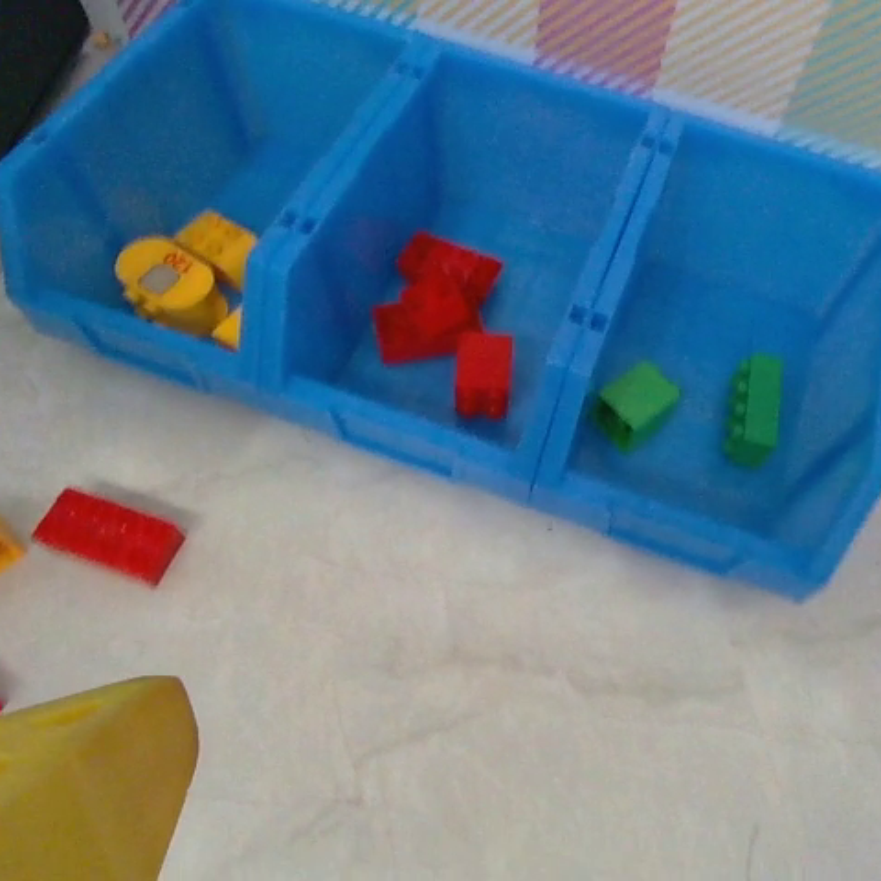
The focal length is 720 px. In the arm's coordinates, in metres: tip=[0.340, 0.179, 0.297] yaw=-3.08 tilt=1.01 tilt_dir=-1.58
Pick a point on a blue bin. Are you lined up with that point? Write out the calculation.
Blue bin: at (419, 443)
Where the gripper would land if lowered straight down: (477, 831)
Gap right in the image: about -0.039 m
Gap up in the image: about 0.176 m
Image right, in the arm's axes = (cos(yaw), sin(yaw)) = (cos(-3.08), sin(-3.08)) = (-0.998, -0.062)
Image up, in the arm's axes = (-sin(yaw), cos(yaw)) = (0.062, -0.998)
Move = gap right * image right + gap up * image up = -0.039 * (-0.998, -0.062) + 0.176 * (0.062, -0.998) = (0.050, -0.173) m
New position = tip + move = (0.340, 0.179) + (0.050, -0.173) = (0.390, 0.006) m
Length of the move = sqrt(0.050^2 + (-0.173)^2) = 0.180 m
Lined up (within 0.02 m)? 0.180 >= 0.02, so no
